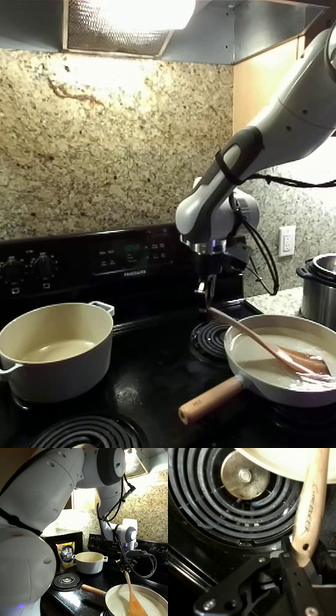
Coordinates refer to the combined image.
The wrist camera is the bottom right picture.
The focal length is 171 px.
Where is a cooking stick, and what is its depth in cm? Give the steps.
Location: (312, 506)
Edge pixels: (298, 504), (324, 509)
Size in the image = sqrt((324 - 298)^2 + (509 - 504)^2) = 26 px
Physical size: about 2.1 cm
Depth = focal length * physical size / size in the image = 171 * 2.1 / 26 = 13.8 cm
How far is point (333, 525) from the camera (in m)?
0.27
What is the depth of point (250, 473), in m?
0.22
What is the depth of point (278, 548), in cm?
27.2
